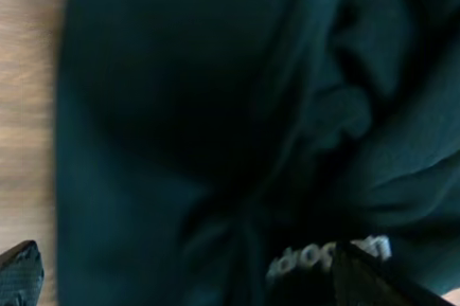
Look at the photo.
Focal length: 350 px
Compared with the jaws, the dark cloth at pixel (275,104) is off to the right.
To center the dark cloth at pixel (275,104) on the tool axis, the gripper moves 33 mm right and 26 mm up.
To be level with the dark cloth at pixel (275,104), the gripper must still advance 52 mm.
